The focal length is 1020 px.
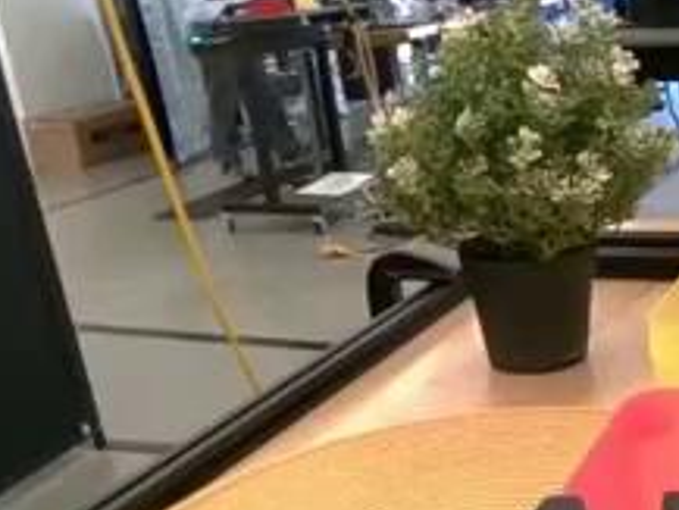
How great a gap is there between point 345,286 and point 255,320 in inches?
15.41

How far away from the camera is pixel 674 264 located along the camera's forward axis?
76.2cm

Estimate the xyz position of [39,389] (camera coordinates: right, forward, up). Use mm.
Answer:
(-713, 2599, -332)

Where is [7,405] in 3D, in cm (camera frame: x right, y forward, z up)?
(-76.6, 253.4, -36.0)

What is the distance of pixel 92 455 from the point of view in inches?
104.71

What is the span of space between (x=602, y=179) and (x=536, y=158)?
0.037 meters

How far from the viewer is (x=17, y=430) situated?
2.546 meters

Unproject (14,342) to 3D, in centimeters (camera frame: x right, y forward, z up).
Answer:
(-75.1, 254.9, -21.3)

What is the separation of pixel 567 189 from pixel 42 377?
2260mm

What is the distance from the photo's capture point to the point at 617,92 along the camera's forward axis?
21.61 inches

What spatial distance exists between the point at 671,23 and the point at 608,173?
0.783 meters

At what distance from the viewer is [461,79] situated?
22.52 inches

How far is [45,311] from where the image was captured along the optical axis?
262.5 centimetres

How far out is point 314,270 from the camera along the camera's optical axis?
3817 millimetres

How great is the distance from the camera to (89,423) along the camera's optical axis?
2.707 meters

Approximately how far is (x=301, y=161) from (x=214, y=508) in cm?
397.0

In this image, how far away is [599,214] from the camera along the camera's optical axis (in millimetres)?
553
